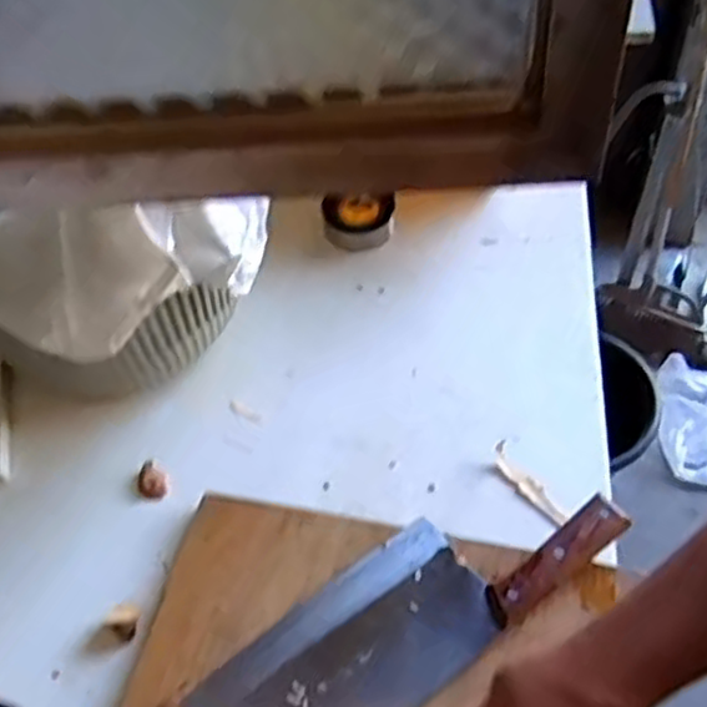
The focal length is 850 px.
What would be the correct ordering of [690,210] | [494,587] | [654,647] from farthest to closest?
[690,210] → [494,587] → [654,647]

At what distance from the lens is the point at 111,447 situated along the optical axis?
2.317ft

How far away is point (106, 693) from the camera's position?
23.58 inches

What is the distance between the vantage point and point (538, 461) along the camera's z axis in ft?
2.274

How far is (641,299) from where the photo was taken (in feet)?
5.204

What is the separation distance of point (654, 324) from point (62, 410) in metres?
1.244

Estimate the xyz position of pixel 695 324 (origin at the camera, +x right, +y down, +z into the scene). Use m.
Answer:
(0.666, -0.056, 1.632)

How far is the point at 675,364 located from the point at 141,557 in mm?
1197

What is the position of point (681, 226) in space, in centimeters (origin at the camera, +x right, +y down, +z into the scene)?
(69.0, -26.8, 176.8)

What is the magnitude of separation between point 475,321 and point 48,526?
387 millimetres

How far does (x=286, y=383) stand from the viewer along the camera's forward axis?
72.4 cm

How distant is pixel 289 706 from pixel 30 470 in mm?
294

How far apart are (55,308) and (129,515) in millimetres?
209

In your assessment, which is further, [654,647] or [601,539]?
[601,539]

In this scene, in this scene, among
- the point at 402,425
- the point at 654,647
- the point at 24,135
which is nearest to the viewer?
the point at 24,135

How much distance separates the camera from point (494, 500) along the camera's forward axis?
644mm

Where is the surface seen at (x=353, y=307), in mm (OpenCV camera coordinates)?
(0, -39, 734)

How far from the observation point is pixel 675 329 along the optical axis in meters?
1.642

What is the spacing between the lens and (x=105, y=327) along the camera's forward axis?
577mm

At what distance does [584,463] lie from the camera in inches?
26.94

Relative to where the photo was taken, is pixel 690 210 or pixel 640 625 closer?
pixel 640 625

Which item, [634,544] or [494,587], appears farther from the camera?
[634,544]

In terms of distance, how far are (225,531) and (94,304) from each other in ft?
0.621
